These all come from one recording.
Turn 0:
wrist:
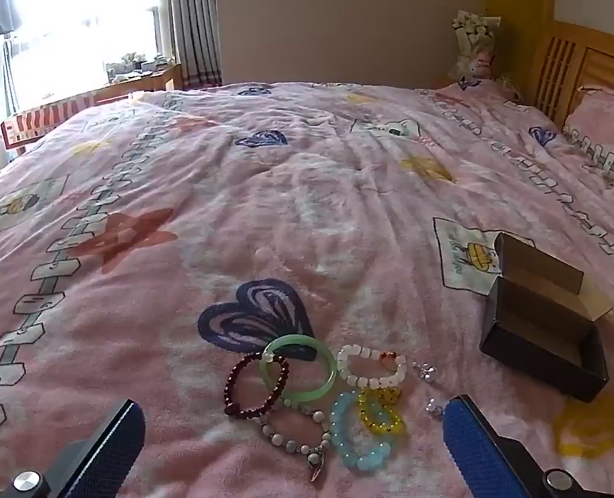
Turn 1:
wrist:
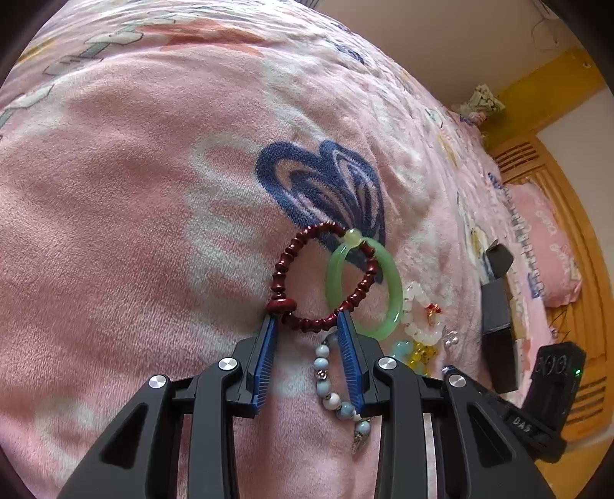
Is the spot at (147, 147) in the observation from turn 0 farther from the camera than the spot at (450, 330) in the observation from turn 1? Yes
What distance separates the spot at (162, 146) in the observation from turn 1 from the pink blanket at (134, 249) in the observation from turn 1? About 2.4 inches
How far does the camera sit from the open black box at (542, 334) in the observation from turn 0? About 14.7 inches
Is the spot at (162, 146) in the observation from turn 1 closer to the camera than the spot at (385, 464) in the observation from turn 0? Yes
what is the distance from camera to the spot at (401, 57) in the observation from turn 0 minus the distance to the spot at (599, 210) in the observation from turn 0 About 44.3 inches
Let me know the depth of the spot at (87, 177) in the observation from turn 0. About 27.0 inches
